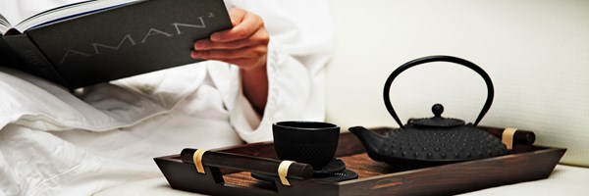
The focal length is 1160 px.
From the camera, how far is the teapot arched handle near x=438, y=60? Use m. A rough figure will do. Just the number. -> 1.4
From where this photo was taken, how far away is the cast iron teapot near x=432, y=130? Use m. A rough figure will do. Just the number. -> 1.4
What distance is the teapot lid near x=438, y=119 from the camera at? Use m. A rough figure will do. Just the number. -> 1.4
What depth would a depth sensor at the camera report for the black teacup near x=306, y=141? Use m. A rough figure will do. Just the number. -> 1.3
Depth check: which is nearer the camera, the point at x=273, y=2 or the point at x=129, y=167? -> point at x=129, y=167
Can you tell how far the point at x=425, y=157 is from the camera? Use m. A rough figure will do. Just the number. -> 1.3
